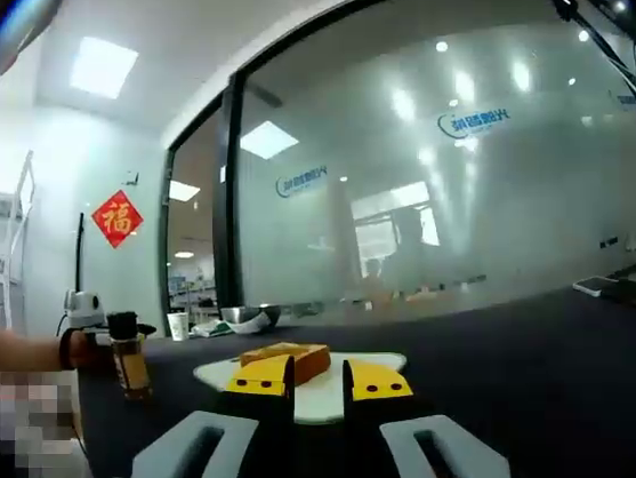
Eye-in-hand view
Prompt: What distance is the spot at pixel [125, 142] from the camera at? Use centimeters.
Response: 139 cm

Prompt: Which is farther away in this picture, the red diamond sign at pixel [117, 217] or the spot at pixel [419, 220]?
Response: the red diamond sign at pixel [117, 217]

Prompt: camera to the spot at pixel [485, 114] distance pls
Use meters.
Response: 0.54 m

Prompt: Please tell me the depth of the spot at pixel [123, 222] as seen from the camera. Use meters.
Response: 1.34 m

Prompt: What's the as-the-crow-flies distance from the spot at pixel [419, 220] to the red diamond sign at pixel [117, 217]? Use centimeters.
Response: 187 cm

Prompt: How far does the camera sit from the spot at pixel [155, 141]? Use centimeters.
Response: 164 cm

